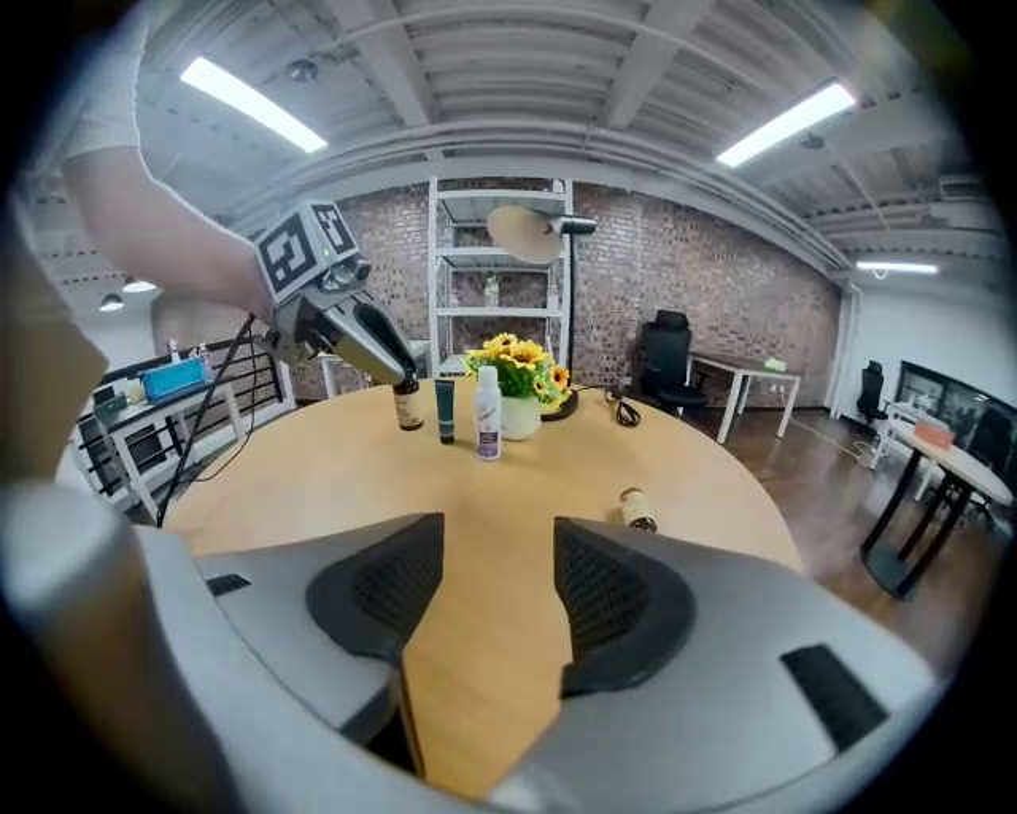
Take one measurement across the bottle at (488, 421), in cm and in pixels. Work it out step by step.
True span ≈ 14.1 cm
Edge pixels: (488, 366), (488, 460)
Apparent span = 460 − 366 = 94 px
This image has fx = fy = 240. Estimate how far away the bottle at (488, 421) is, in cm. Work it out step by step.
Depth = focal length × true span ÷ apparent span = 240 × 14.1 ÷ 94 = 36.0 cm
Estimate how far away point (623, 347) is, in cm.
232.6
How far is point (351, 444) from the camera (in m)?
0.391
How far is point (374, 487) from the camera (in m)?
0.288
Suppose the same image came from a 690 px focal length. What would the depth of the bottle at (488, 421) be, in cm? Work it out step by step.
Depth = focal length × true span ÷ apparent span = 690 × 14.1 ÷ 94 = 103.5 cm
